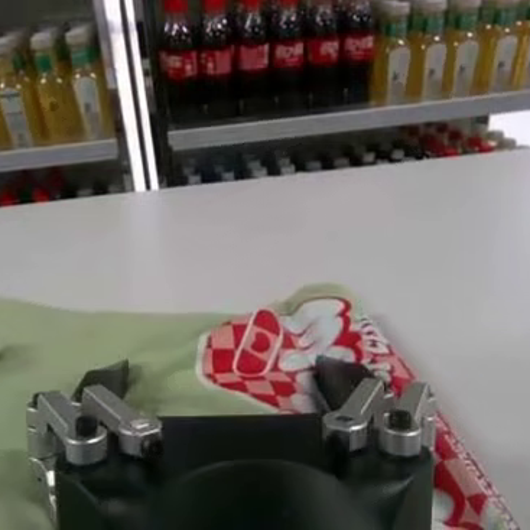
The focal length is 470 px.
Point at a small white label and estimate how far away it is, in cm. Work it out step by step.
Position in the image: (10, 97)
Edges: (8, 89), (23, 146)
Size in the image = sqrt((23 - 8)^2 + (146 - 89)^2) = 59 px
Real size: about 11.0 cm
Depth = focal length * real size / size in the image = 470 * 11.0 / 59 = 87.6 cm
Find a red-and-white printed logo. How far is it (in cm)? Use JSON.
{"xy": [289, 49], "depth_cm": 92.7}
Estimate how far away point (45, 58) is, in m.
0.90
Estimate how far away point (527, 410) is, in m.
0.19
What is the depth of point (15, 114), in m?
0.93
